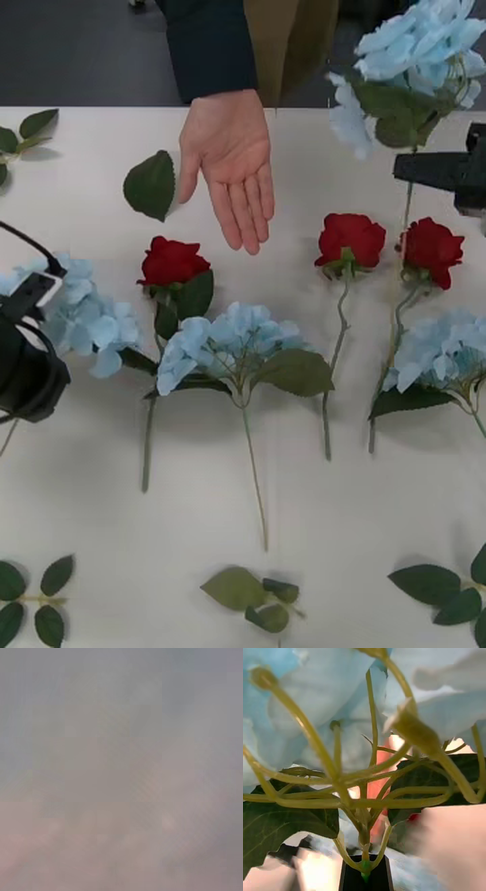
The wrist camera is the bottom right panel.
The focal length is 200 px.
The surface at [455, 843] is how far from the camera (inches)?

12.8 inches

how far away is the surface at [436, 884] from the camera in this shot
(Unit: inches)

12.0 inches

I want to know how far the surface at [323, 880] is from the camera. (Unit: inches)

25.2 inches

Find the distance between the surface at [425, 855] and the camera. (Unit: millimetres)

365 millimetres

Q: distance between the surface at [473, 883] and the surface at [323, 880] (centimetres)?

49.2 centimetres

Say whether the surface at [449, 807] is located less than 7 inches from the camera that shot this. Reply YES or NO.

NO

